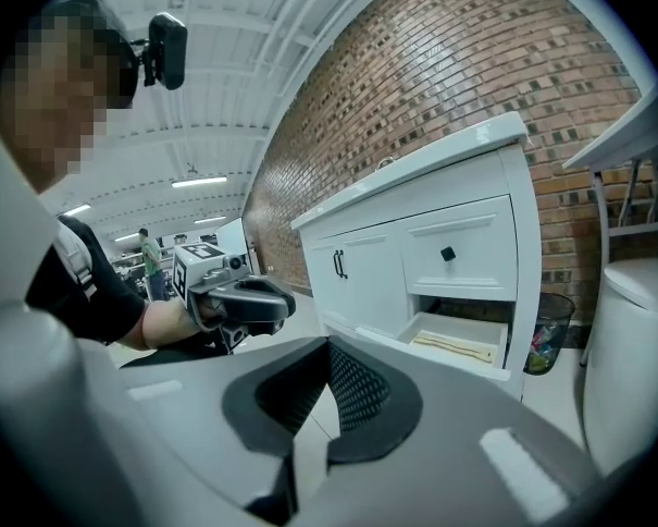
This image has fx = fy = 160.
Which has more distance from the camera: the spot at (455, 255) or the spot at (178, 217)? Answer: the spot at (178, 217)
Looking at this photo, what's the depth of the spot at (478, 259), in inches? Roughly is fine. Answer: roughly 12 inches
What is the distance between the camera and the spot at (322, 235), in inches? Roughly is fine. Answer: roughly 30 inches
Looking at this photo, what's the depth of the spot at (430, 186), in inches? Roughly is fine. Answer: roughly 14 inches
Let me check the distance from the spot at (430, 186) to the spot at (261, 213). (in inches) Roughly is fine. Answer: roughly 145 inches
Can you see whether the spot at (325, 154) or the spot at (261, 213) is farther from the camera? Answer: the spot at (261, 213)
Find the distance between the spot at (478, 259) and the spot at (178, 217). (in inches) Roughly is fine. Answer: roughly 223 inches
